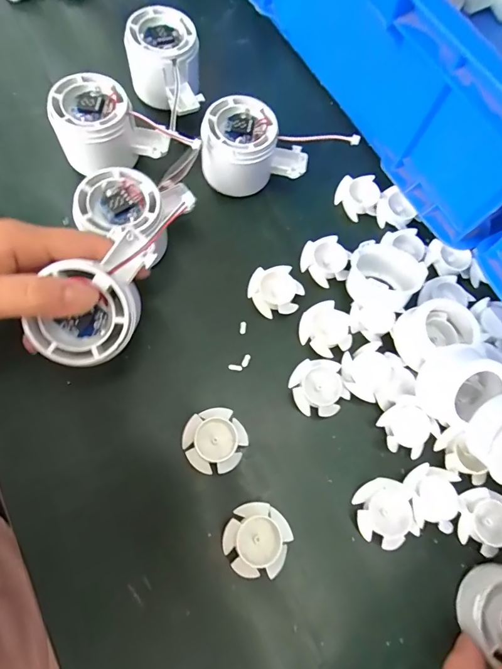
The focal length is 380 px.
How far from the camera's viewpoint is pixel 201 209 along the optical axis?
32.7cm

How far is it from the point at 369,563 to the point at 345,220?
266 millimetres

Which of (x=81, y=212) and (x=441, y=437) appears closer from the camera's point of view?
(x=81, y=212)

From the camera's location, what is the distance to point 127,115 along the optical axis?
0.931 feet

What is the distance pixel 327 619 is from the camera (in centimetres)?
23.4

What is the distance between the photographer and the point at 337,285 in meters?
0.307

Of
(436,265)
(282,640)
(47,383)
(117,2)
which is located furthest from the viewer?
(117,2)

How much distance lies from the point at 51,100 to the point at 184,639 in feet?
1.205

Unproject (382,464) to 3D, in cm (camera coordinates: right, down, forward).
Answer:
(9.2, 9.1, 26.6)

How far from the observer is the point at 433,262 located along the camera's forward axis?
317 millimetres

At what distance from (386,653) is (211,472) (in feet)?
0.494

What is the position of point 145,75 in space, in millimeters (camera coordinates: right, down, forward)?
(-88, -217, 319)

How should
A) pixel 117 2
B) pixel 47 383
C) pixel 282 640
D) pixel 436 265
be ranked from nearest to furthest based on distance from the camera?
1. pixel 282 640
2. pixel 47 383
3. pixel 436 265
4. pixel 117 2

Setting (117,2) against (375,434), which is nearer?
(375,434)

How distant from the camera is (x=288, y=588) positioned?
0.236 meters

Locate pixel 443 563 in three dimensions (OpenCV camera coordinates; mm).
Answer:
(126, 150, 248)

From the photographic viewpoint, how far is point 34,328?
0.203 meters

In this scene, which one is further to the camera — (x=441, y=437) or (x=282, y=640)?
(x=441, y=437)

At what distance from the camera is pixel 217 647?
22.2 cm

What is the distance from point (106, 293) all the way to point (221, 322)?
99 mm

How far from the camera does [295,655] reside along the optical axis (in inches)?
8.77

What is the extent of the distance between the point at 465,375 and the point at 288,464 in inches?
4.99

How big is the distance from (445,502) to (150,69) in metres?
0.395
